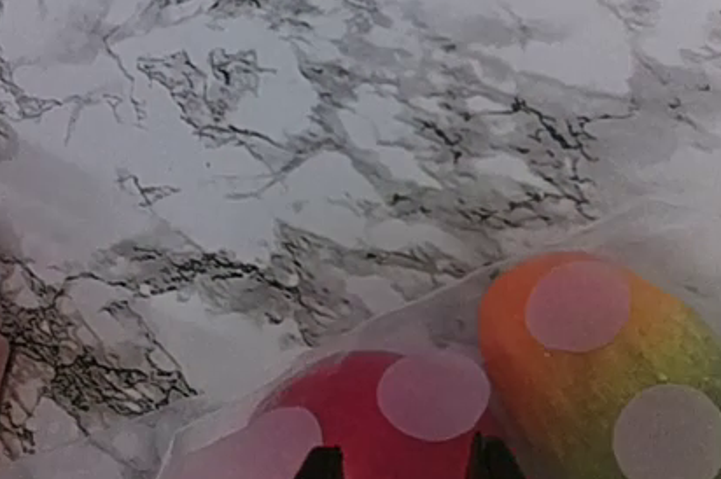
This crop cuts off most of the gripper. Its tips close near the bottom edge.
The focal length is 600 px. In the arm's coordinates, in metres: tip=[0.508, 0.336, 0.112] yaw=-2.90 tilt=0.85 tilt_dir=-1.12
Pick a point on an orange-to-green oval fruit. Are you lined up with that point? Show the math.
Orange-to-green oval fruit: pixel (632, 430)
Spot straight below the gripper: (435, 445)
Offset right in the picture ≈ 0.043 m
Offset up in the picture ≈ 0.001 m
Picture right, in the arm's axes = (cos(yaw), sin(yaw)) = (cos(-2.90), sin(-2.90)) = (-0.971, -0.239)
Picture up, in the arm's axes = (-sin(yaw), cos(yaw)) = (0.239, -0.971)
Move = offset right * picture right + offset up * picture up = 0.043 * (-0.971, -0.239) + 0.001 * (0.239, -0.971) = (-0.042, -0.011) m
Target = tip + move = (0.508, 0.336) + (-0.042, -0.011) = (0.466, 0.325) m
Distance to move = sqrt((-0.042)^2 + (-0.011)^2) = 0.043 m
Lined up (within 0.02 m)? 0.043 >= 0.02, so no
